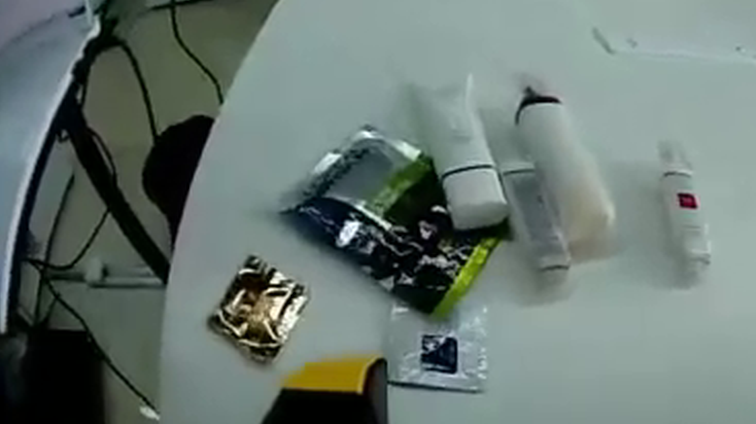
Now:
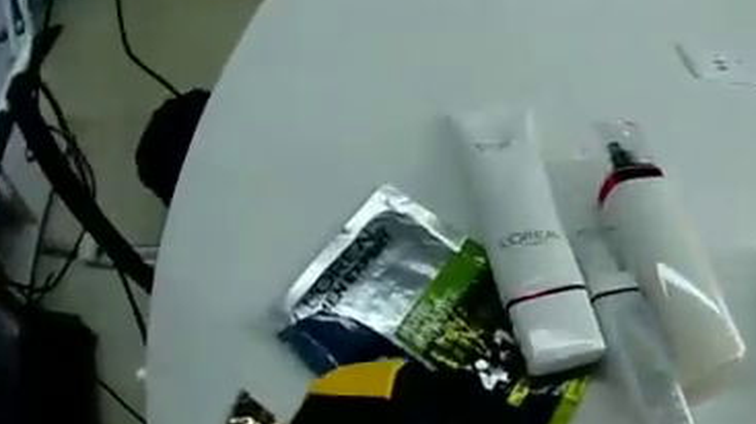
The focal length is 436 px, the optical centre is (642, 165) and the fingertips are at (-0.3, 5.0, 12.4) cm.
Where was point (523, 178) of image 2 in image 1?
[457, 106]
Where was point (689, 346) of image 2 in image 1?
[569, 208]
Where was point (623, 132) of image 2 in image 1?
[534, 79]
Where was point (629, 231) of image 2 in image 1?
[531, 138]
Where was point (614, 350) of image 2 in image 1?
[513, 208]
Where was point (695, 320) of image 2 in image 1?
[573, 187]
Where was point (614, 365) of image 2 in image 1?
[514, 219]
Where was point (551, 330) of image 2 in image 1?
[468, 193]
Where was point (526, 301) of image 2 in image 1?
[452, 174]
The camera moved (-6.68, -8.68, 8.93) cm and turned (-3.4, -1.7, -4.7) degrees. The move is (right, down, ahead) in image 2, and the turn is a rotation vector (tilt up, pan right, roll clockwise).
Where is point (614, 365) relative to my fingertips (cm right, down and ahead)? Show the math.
In image 1: (514, 219)
Lens distortion: too large to triangulate
Depth by eye ≈ 19.7 cm
Right of the camera ≈ -1.3 cm
Down from the camera ≈ 9.8 cm
Offset = (right, down, depth) - fingertips = (-1.3, 9.8, 19.7) - (-0.3, 5.0, 12.4) = (-1.0, 4.8, 7.3) cm
Is that point where the fingertips would close? no
